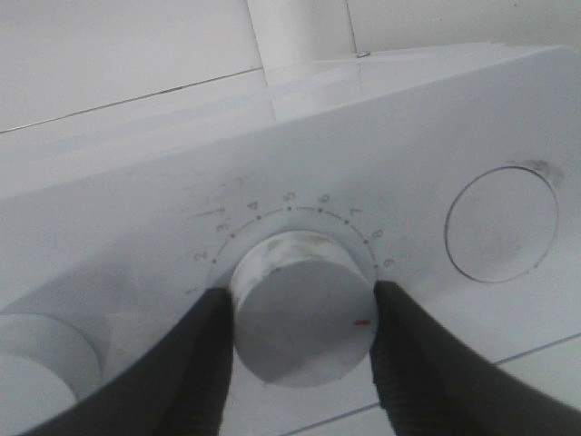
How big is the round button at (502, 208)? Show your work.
Real size ≈ 3.4 cm
Edge pixels: (502, 168), (502, 282)
Size in the image = 282 - 168 = 114 px
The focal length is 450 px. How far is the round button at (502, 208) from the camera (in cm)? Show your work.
Depth = focal length · real size / size in the image = 450 · 3.4 / 114 = 13.4 cm
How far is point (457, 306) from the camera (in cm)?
13.5
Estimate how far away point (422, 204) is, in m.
0.124
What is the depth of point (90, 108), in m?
0.668
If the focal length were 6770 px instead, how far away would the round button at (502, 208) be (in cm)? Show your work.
Depth = focal length · real size / size in the image = 6770 · 3.4 / 114 = 201.9 cm
